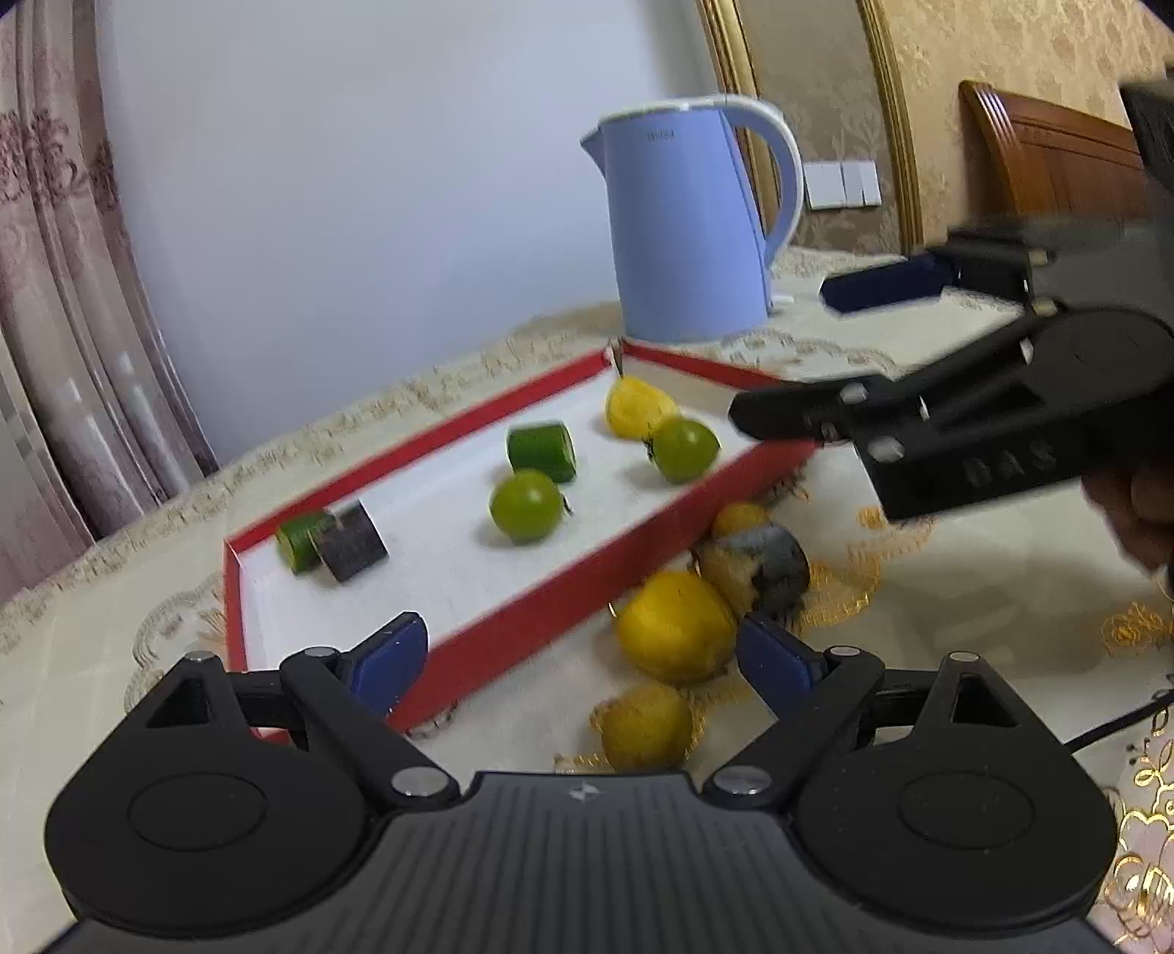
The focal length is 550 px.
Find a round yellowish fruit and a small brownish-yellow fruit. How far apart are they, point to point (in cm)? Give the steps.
Round yellowish fruit: at (679, 627), depth ≈ 18.4 cm
Small brownish-yellow fruit: at (646, 726), depth ≈ 15.2 cm
Gap across the image ≈ 2.7 cm
Depth gap = 18.4 − 15.2 = 3.2 cm
Total distance = √(gap across the image² + depth gap²) = √(2.7² + 3.2²) = 4.2 cm
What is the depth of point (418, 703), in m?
0.18
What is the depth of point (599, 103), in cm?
86.2
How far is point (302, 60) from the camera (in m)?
0.74
